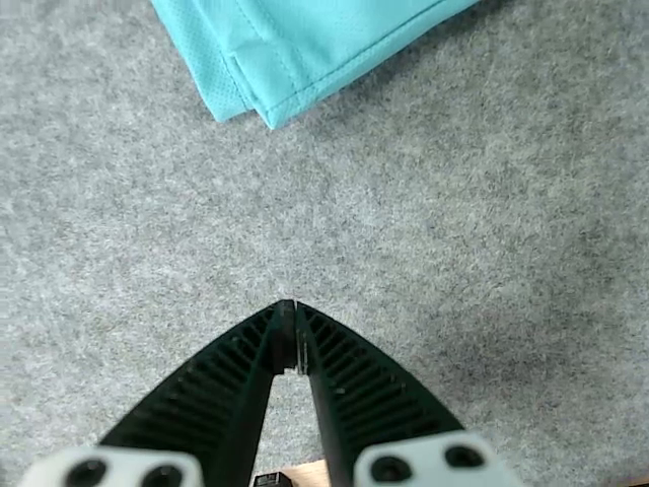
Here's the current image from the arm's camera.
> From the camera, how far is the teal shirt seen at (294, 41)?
Approximately 14 cm.
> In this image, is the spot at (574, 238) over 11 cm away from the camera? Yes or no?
Yes.
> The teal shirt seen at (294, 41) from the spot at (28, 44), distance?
Approximately 10 cm.
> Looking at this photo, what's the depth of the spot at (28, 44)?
Approximately 16 cm.
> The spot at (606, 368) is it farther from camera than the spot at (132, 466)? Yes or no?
Yes.
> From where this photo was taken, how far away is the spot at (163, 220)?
Approximately 18 cm.
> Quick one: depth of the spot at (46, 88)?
Approximately 17 cm.
